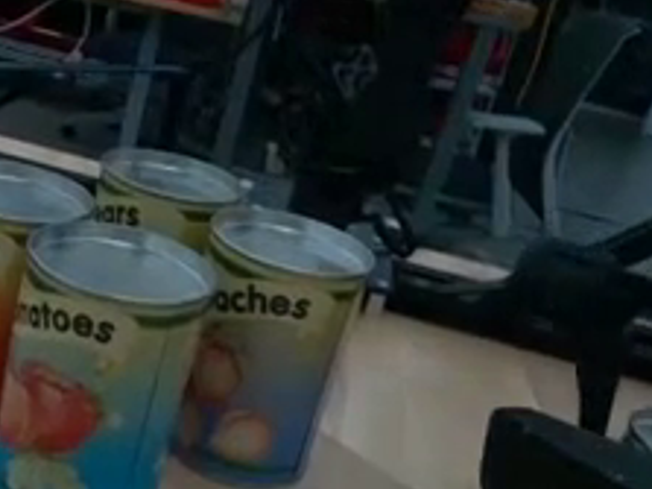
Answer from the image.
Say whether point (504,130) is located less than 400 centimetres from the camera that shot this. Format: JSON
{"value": true}

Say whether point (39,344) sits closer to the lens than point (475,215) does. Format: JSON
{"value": true}

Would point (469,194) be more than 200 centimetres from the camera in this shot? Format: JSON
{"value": true}

